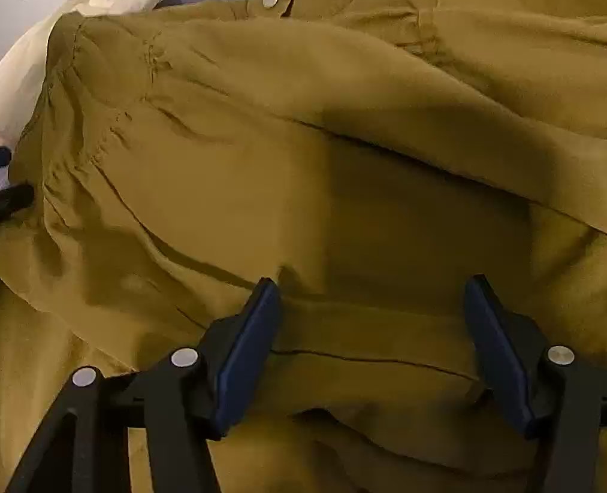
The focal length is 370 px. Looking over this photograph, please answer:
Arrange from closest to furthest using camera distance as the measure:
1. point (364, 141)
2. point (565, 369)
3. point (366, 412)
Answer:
point (565, 369)
point (366, 412)
point (364, 141)

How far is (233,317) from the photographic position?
0.096 m

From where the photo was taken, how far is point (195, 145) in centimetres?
15.8

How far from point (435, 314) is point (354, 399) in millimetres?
35

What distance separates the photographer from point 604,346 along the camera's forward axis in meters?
0.076

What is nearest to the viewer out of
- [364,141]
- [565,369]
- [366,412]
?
[565,369]

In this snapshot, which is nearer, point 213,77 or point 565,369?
point 565,369

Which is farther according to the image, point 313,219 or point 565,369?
point 313,219

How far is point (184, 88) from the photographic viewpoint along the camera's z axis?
169 millimetres

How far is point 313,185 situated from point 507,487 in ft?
0.388

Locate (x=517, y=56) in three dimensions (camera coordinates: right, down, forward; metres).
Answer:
(0.076, -0.068, 0.102)

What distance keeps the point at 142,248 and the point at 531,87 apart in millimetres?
168

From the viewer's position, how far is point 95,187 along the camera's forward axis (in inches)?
6.91

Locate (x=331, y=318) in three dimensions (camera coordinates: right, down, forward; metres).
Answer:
(0.008, 0.023, 0.113)

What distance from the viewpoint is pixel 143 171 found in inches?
6.52

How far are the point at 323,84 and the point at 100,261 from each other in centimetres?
12.0

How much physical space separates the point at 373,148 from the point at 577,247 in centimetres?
8.2

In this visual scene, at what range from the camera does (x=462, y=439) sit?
0.084 m

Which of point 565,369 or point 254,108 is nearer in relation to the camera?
point 565,369

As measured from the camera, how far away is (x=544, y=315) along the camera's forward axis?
9.0 centimetres

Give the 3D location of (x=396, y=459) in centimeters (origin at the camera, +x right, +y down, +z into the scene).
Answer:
(2.3, 6.1, 8.8)

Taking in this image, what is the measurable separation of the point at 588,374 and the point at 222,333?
0.086 metres

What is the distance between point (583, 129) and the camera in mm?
98
